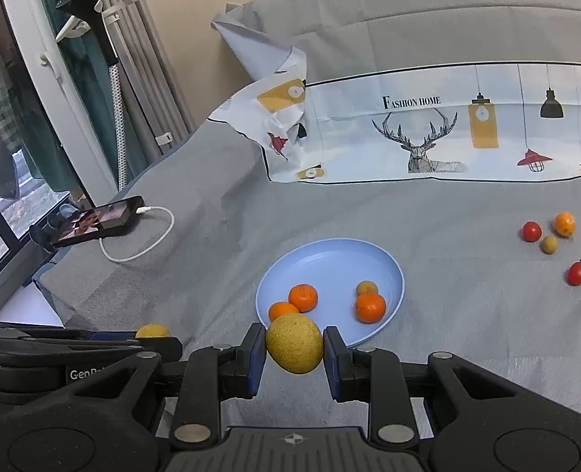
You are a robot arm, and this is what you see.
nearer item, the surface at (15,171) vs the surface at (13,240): the surface at (15,171)
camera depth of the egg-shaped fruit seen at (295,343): 13 cm
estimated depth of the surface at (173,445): 5 cm
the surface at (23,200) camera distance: 207 cm
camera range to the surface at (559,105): 52 cm
